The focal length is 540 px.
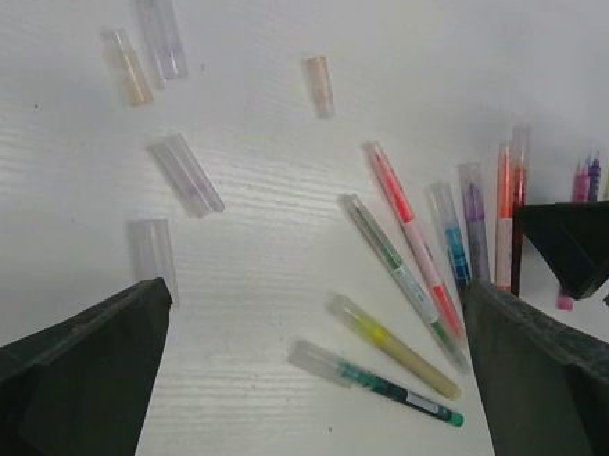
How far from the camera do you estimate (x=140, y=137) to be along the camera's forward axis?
25.2cm

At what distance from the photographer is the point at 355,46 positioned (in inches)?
12.22

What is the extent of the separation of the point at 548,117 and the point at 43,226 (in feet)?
1.149

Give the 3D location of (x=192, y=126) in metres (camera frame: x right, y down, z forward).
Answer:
(-0.054, -0.049, 0.264)

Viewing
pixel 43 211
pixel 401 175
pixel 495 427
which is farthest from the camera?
pixel 401 175

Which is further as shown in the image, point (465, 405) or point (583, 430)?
point (465, 405)

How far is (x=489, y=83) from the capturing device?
36.8cm

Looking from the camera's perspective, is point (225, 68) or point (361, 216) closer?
point (225, 68)

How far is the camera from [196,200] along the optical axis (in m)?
0.267

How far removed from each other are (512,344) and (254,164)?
194mm

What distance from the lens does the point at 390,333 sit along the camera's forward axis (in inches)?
12.84

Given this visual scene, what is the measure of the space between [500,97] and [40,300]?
0.310 meters

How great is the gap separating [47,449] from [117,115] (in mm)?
182

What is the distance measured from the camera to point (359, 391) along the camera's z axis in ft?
1.054

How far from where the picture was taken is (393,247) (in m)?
0.323

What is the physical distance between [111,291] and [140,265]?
0.056 feet

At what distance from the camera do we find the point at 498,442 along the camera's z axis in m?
0.120

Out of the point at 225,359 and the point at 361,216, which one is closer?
the point at 225,359

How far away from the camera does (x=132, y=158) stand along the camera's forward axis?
251 mm

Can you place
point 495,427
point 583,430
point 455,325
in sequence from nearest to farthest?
1. point 583,430
2. point 495,427
3. point 455,325

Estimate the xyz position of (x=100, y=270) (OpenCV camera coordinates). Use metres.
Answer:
(-0.090, 0.019, 0.246)

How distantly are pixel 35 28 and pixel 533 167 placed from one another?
0.329 m

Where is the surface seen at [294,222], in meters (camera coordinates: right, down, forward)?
(-0.005, -0.003, 0.295)
